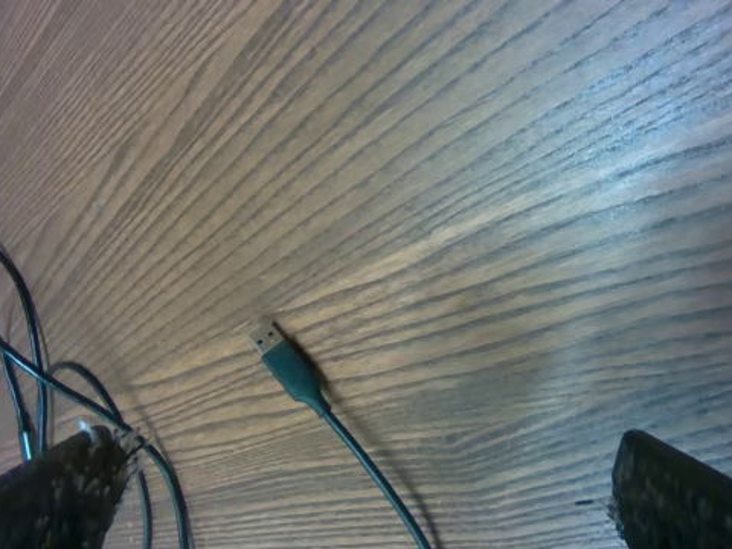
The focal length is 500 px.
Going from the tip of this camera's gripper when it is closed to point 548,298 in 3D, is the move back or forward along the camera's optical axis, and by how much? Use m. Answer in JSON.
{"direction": "forward", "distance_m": 0.066}

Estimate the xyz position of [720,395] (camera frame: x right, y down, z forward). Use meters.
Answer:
(0.102, 0.035, 0.139)

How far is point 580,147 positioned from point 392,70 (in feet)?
0.237

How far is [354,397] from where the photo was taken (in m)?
0.210

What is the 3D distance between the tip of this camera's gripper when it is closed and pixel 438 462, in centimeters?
10.9

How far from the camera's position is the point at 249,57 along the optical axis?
0.214m

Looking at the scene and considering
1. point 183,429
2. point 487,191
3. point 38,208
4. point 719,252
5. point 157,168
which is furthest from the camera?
point 38,208

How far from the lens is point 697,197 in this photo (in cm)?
13.5

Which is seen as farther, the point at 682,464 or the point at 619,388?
the point at 619,388

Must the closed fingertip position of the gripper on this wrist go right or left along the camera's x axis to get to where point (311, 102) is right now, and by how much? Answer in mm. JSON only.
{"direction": "left", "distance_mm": 23}

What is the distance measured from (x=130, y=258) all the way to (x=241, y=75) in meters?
0.128

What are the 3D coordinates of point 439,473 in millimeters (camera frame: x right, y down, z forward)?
(29, 78, 193)

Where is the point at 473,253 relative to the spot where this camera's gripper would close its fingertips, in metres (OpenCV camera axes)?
(0.036, -0.042, 0.078)

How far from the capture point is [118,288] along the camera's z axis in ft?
0.957

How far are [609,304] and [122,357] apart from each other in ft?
0.884

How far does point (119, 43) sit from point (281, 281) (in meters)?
0.158

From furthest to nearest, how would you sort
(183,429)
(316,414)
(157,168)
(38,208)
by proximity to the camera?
(38,208), (183,429), (157,168), (316,414)

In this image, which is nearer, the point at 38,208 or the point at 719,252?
the point at 719,252

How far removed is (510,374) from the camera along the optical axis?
0.172 meters

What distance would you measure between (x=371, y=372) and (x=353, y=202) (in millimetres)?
70

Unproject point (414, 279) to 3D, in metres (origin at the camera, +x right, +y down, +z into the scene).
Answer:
(0.018, 0.002, 0.187)

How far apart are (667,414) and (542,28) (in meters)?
0.124

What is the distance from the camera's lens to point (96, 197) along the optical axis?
0.950 ft

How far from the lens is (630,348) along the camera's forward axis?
15.0 centimetres

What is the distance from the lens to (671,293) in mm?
142

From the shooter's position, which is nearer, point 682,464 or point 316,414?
point 682,464

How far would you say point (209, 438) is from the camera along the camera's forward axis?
267mm
